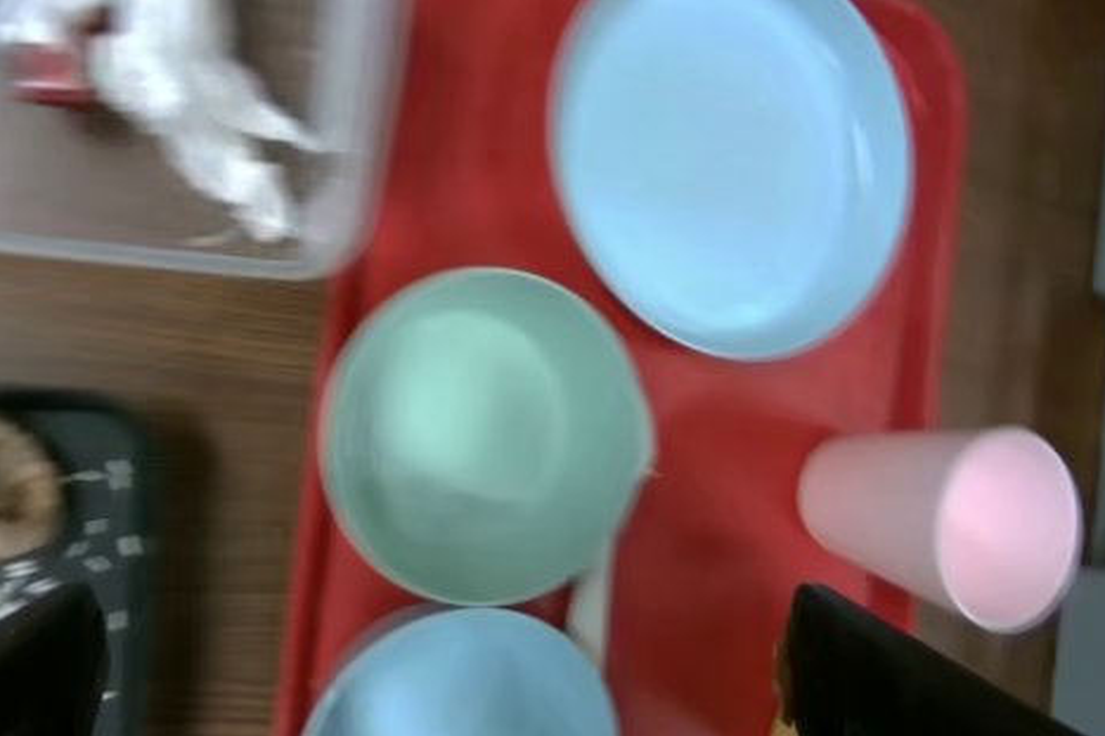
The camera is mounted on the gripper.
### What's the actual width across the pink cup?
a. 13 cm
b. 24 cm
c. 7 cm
c

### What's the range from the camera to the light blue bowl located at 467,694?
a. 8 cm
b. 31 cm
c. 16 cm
b

